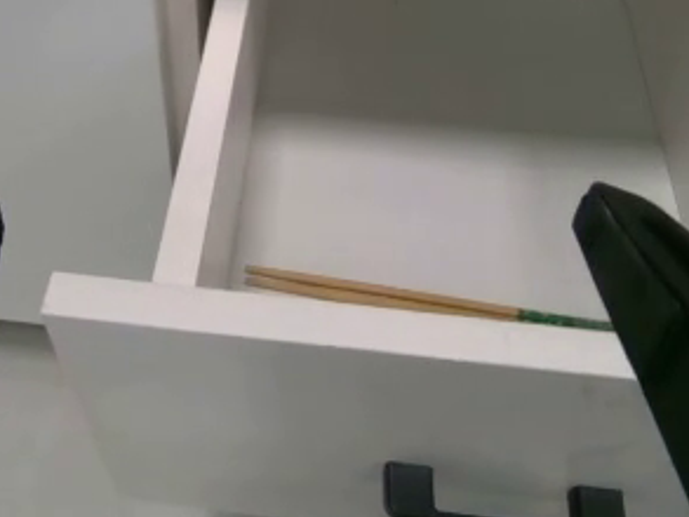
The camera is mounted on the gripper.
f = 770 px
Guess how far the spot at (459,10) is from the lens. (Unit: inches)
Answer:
26.8in.
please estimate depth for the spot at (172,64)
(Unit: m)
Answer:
0.408m.
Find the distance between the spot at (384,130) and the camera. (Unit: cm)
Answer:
60.0cm.
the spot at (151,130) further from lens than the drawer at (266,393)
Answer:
Yes.
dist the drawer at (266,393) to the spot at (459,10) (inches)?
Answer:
17.9in.
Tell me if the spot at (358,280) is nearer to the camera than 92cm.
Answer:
Yes.
